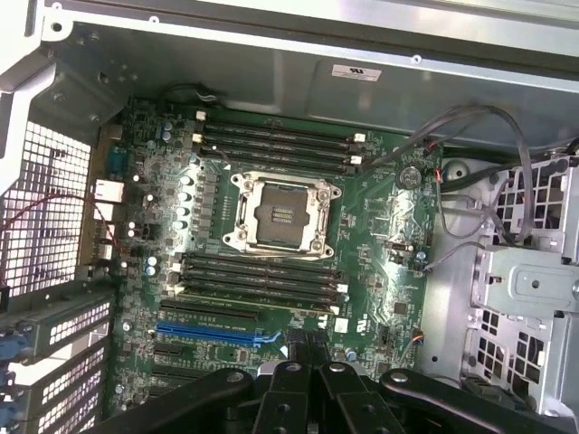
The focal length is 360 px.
how far away is the spot at pixel (261, 249) from the empty processor socket near (280, 212)
(Unit: mm) Tell me briefly.
approx 37 mm

Please compute the straight-line distance between the spot at pixel (550, 198) and the spot at pixel (113, 90). (Unit: mm) Answer in a sentence.
It comes to 348 mm.

What's the depth of the spot at pixel (113, 90) in this frame? (Unit: mm) Tell me briefly.
Maybe 261 mm.

Which lies at a shorter distance from the camera: the empty processor socket near (280, 212) or the spot at pixel (66, 252)? Tell me briefly.
Going with the spot at pixel (66, 252).

From the camera, how far is the motherboard near (380, 262)? (Unit: mm) Tell me briefly.
335 mm from the camera.

What's the distance to the spot at pixel (337, 342) from the camera position? (Unit: mm) Tell me briefly.
Looks like 334 mm.

What's the distance to the spot at pixel (261, 249) from the camera position? (Unit: mm) Answer in a sentence.
Its depth is about 331 mm.

